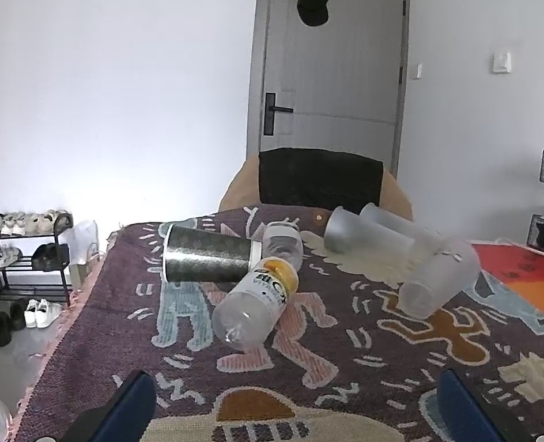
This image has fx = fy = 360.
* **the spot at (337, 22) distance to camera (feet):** 5.8
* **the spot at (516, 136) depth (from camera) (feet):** 3.5
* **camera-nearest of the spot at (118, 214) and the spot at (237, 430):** spot at (237, 430)
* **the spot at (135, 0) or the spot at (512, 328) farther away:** spot at (135, 0)
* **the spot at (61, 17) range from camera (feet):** 5.0
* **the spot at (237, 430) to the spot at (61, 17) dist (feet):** 7.3
